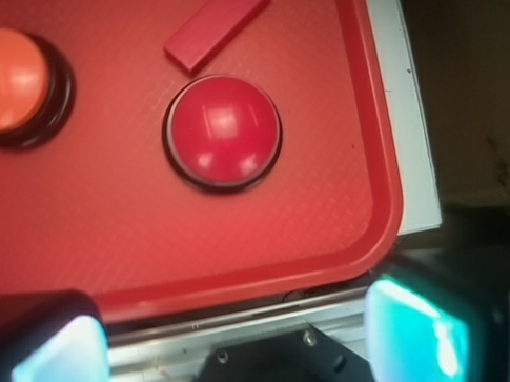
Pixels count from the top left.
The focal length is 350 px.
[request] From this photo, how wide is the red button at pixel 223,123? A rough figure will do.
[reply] About 0.08 m.
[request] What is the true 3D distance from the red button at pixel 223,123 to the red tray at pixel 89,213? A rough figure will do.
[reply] About 0.12 m.
